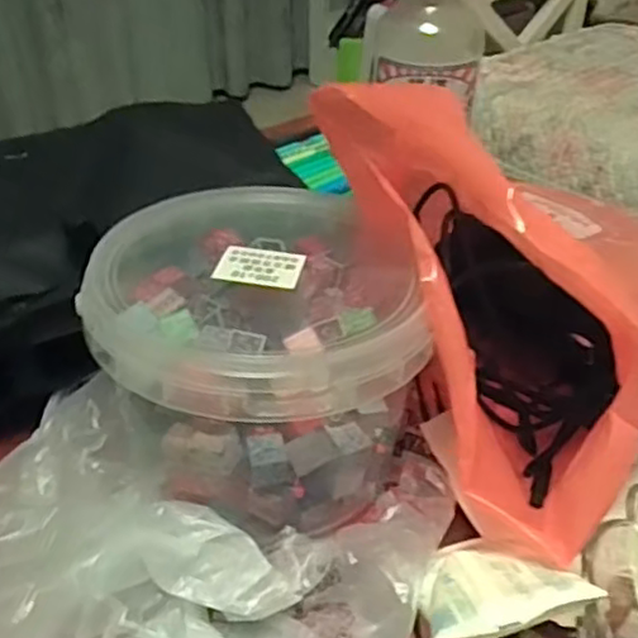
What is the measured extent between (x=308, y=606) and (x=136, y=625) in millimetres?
98

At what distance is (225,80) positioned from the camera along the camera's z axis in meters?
2.453

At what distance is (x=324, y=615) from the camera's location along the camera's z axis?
0.426 metres

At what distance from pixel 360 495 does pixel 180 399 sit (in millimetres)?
157

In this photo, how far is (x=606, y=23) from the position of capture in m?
1.611

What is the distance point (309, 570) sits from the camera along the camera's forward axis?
42.8 centimetres

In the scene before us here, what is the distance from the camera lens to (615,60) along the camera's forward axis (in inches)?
54.08

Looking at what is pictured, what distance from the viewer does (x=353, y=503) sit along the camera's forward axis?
472mm

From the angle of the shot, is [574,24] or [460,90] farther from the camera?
[574,24]

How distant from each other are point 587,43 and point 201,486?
4.326ft

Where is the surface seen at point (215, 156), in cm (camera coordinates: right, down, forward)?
(-9.0, -14.2, 64.0)

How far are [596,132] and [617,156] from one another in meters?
0.065

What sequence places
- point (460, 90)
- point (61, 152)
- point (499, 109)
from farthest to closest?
1. point (499, 109)
2. point (61, 152)
3. point (460, 90)

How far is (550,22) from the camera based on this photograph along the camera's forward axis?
5.198ft

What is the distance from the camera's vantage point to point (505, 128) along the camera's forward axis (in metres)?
1.279

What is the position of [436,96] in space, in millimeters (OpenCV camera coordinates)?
(63, -119, 396)

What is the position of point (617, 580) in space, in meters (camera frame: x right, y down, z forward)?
(0.156, 0.137, 0.391)

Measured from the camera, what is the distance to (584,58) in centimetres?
137.3

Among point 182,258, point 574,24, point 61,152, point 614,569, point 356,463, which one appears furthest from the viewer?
point 574,24

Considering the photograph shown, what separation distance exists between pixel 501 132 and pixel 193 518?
1047 mm

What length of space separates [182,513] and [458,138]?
0.254m

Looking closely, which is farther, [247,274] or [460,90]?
[460,90]

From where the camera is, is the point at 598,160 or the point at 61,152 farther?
the point at 598,160
